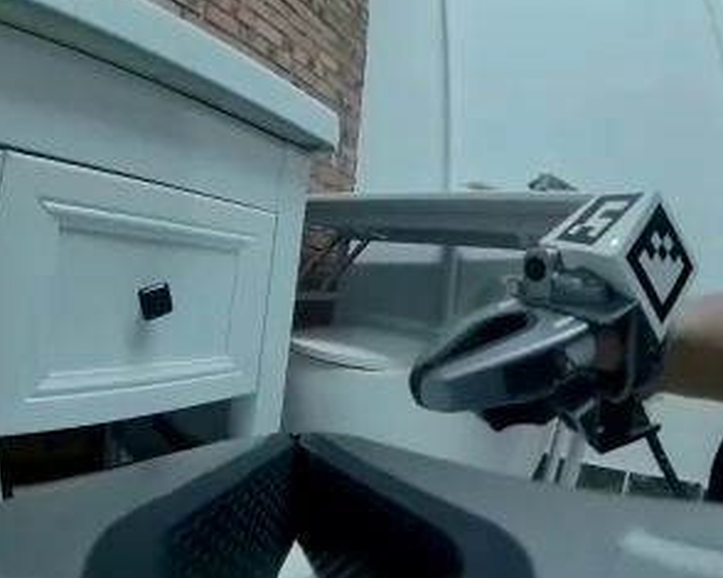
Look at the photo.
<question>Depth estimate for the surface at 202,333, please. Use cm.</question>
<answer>35.8 centimetres</answer>
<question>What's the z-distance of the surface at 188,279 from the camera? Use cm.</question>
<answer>33.3 centimetres</answer>
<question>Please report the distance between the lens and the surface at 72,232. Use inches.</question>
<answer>9.0 inches</answer>
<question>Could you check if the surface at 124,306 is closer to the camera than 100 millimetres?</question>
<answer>No</answer>
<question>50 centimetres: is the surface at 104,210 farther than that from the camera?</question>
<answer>No</answer>
